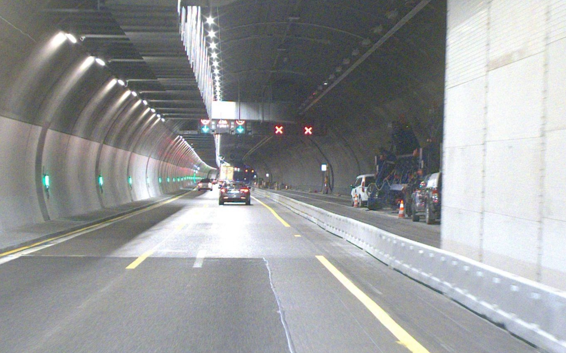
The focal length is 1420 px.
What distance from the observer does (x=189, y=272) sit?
22.5 metres

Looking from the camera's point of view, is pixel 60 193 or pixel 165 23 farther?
pixel 60 193

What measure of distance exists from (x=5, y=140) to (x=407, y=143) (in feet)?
130

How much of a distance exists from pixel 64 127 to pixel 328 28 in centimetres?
1867

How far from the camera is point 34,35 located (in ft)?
110

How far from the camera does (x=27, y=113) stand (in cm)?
3879

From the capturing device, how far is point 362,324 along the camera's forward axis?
14.7 meters

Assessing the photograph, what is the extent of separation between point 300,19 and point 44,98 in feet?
69.5

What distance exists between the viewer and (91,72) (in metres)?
45.9

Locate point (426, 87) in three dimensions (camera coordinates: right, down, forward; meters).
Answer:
(6.71, -4.14, 66.98)

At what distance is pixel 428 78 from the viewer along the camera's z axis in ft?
207

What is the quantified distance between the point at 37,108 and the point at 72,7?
7925 millimetres

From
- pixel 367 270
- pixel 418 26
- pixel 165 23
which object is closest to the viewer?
pixel 367 270

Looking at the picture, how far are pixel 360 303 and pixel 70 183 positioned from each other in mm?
34083

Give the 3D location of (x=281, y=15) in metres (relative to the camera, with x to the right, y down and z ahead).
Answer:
(-0.04, -6.58, 58.59)

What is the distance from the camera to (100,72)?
47.5 m

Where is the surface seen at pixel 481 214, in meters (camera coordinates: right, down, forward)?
(3.06, 0.58, 21.99)

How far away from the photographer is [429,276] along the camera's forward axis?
21.0 m

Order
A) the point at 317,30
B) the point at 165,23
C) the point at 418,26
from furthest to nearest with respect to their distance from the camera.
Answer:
the point at 317,30 → the point at 418,26 → the point at 165,23

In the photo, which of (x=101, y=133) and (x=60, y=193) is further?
(x=101, y=133)

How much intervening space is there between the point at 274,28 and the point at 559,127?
4704 centimetres

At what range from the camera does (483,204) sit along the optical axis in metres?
22.0

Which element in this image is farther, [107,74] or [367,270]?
[107,74]
